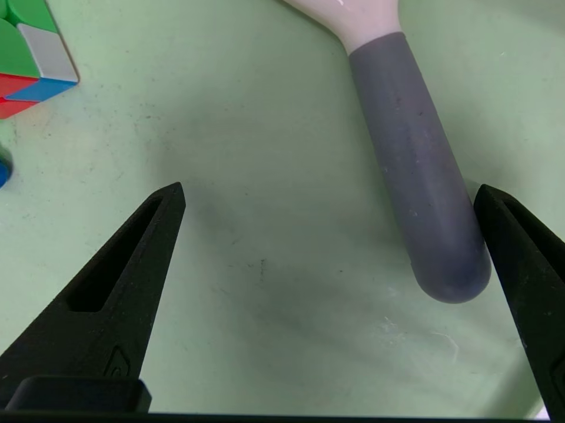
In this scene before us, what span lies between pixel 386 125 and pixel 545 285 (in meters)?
0.061

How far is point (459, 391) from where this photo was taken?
145 mm

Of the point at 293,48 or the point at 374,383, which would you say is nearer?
the point at 293,48

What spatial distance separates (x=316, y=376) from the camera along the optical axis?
15.5 cm

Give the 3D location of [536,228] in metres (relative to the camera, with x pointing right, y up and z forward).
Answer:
(0.063, -0.004, 0.091)

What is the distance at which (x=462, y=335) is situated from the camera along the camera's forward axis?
0.140 metres

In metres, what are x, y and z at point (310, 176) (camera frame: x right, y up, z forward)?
(0.010, 0.012, 0.137)

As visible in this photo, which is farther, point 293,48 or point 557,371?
point 293,48

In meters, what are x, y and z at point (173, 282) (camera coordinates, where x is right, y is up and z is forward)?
(-0.044, -0.029, 0.157)

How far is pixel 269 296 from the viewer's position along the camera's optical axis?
0.493 ft

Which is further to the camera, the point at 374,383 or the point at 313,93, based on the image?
the point at 374,383

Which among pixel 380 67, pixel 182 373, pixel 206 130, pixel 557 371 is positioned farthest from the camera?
pixel 182 373

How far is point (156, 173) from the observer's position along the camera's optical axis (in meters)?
0.147

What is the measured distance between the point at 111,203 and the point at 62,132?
0.033 metres

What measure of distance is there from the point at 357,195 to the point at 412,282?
0.038 meters

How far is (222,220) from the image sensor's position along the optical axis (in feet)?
0.481

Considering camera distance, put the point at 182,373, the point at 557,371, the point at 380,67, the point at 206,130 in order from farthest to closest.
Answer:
1. the point at 182,373
2. the point at 206,130
3. the point at 380,67
4. the point at 557,371

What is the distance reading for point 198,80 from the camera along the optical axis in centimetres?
13.6

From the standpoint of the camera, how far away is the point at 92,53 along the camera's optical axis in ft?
0.463

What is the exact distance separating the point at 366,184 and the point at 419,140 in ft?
0.091

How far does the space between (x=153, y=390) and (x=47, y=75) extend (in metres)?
0.134

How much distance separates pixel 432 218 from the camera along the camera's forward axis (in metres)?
0.115

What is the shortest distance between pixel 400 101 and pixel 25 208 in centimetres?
15.3
